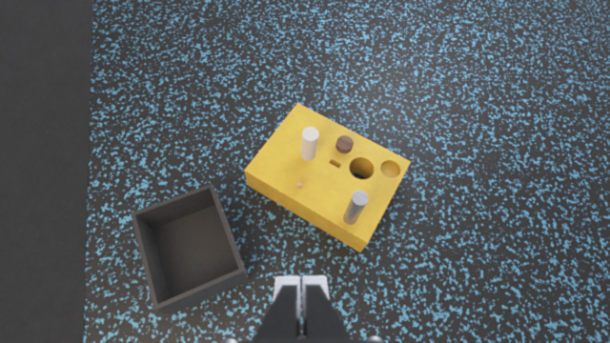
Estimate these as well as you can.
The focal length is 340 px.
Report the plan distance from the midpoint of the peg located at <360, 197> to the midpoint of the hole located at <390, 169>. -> around 94 millimeters
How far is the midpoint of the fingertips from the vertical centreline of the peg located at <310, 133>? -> around 219 millimeters
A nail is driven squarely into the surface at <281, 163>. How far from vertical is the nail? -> around 0 degrees
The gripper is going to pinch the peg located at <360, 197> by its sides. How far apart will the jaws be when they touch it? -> around 18 millimeters
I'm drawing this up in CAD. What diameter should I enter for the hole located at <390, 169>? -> around 28 millimeters
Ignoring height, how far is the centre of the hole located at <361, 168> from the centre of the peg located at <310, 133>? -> around 76 millimeters
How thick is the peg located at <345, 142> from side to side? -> around 24 millimeters
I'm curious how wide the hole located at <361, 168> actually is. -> around 35 millimeters
